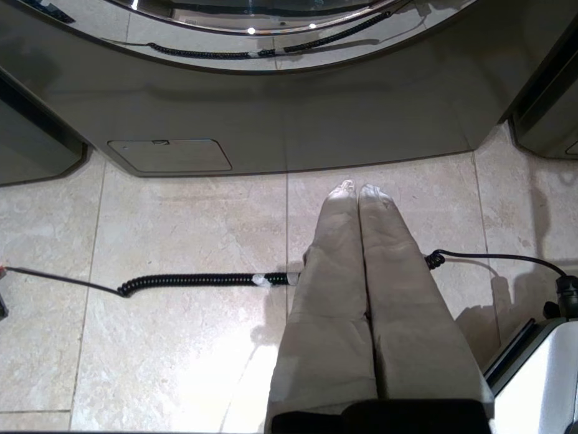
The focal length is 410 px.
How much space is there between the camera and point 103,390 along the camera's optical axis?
0.660 m

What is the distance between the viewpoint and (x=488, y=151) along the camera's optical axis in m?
0.705

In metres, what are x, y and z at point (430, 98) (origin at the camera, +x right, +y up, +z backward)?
(0.184, 0.155, -0.523)

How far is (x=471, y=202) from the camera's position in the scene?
2.236ft

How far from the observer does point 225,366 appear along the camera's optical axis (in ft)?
2.125

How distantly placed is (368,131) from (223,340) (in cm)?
39.6

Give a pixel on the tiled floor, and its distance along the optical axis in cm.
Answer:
(182, 344), 66.4 cm

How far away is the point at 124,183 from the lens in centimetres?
75.1

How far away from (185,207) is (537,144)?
1.997 ft

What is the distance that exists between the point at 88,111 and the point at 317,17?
1.050 feet

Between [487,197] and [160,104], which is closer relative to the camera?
[160,104]

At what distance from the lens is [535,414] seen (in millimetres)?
362

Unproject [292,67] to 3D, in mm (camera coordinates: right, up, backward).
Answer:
(5, 159, -438)

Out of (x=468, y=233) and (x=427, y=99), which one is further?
(x=468, y=233)

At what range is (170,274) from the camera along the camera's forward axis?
2.284ft

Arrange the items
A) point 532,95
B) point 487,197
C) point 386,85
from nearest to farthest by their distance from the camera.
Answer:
point 386,85 < point 532,95 < point 487,197

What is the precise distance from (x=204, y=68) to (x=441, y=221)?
17.79 inches

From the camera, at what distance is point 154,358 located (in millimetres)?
663
